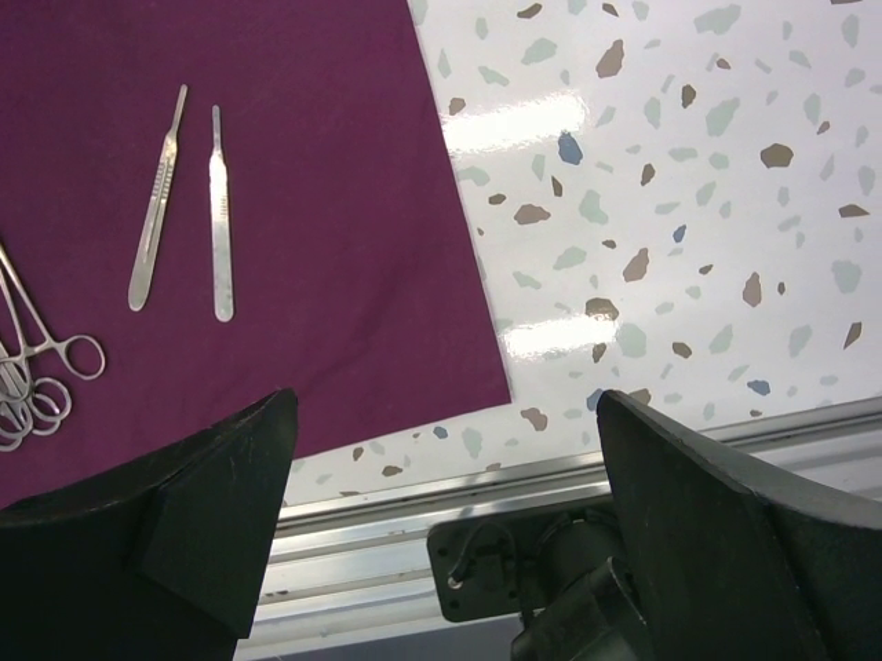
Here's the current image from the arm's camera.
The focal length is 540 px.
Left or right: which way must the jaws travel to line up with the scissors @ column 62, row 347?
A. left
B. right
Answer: A
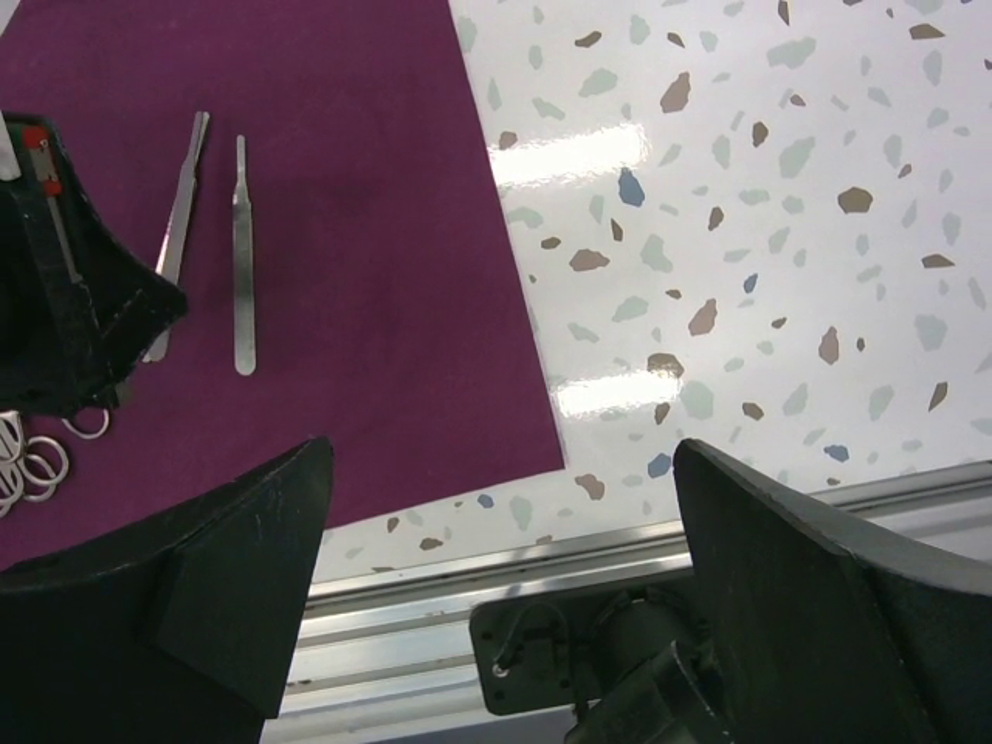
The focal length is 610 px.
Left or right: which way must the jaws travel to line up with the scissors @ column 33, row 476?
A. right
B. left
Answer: B
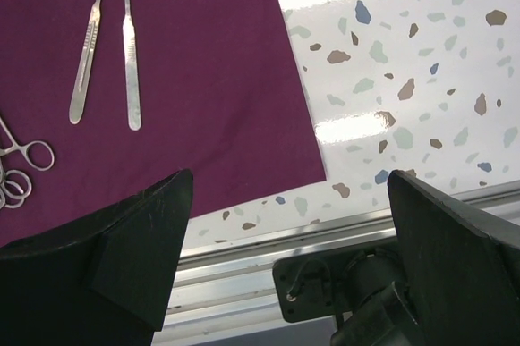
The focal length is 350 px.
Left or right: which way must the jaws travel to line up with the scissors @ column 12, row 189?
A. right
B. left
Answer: B
